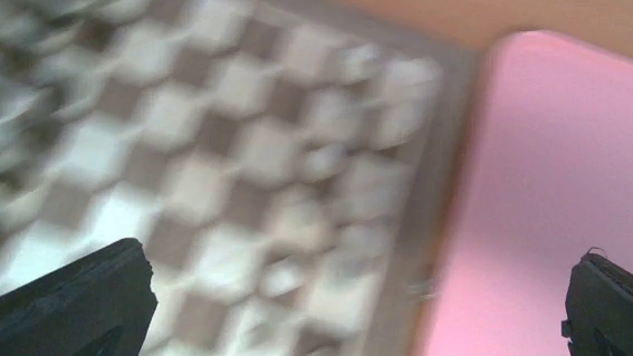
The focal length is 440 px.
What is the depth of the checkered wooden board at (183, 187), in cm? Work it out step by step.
Physical span ≈ 18.7 cm
Edges: (56, 150), (391, 249)
Span in the image = √((391 − 56)² + (249 − 150)²) = 349 px
Depth = focal length × physical span / span in the image = 440 × 18.7 / 349 = 23.6 cm
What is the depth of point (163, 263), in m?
0.222
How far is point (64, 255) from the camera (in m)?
0.217
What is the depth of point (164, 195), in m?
0.230
